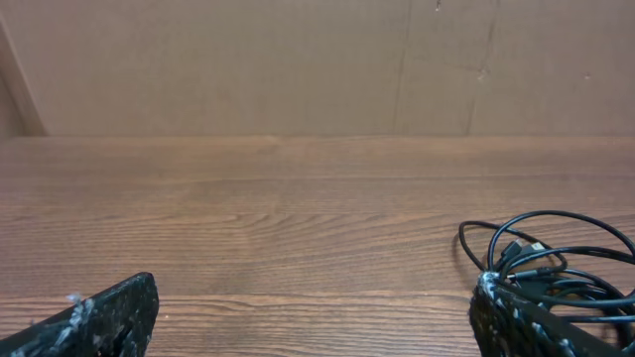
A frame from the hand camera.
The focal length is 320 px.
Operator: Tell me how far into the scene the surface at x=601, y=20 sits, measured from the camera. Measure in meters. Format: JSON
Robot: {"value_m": 0.529}
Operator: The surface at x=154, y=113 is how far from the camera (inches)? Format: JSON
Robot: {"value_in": 23.6}
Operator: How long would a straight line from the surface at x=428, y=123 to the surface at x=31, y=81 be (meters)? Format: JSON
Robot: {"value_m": 0.727}
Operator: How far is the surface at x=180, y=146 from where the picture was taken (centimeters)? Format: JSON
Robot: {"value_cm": 58.3}
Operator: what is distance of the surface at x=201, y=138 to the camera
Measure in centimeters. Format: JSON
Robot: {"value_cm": 61.3}
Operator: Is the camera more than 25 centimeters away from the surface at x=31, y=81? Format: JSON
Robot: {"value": true}
